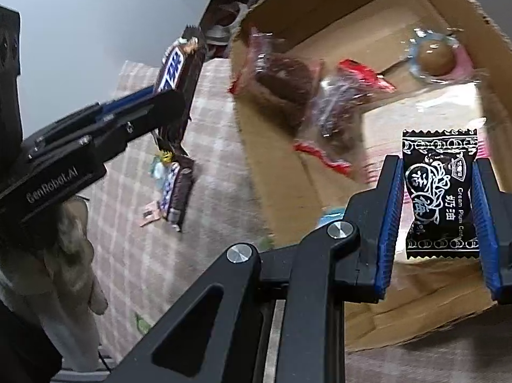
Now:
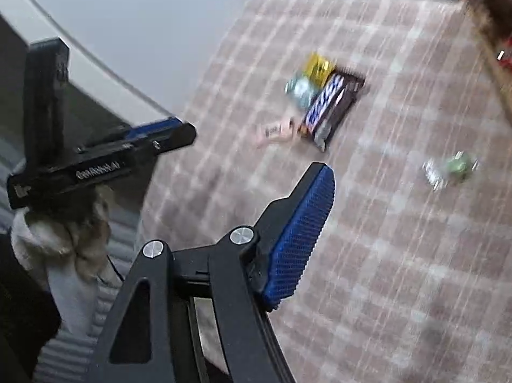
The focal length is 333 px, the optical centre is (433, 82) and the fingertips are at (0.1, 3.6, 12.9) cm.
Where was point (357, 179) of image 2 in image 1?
[207, 255]
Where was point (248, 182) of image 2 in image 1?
[142, 261]
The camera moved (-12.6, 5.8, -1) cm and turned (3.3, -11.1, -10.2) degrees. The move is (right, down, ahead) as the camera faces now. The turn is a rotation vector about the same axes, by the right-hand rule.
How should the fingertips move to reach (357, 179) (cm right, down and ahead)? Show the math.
Match in image 1: (207, 255)
Lens distortion: too large to triangulate
Depth ≈ 26.1 cm
Right of the camera ≈ -6.2 cm
Down from the camera ≈ 8.0 cm
From the fingertips = (right, down, depth) − fingertips = (-6.2, 8.0, 26.1) − (0.1, 3.6, 12.9) = (-6.3, 4.4, 13.2) cm
Would closing now pinch that exact spot? no
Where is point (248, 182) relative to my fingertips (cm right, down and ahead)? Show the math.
Match in image 1: (142, 261)
Lens distortion: too large to triangulate
Depth ≈ 28.2 cm
Right of the camera ≈ -18.3 cm
Down from the camera ≈ 9.8 cm
From the fingertips = (right, down, depth) − fingertips = (-18.3, 9.8, 28.2) − (0.1, 3.6, 12.9) = (-18.4, 6.2, 15.3) cm
Would closing now pinch that exact spot? no
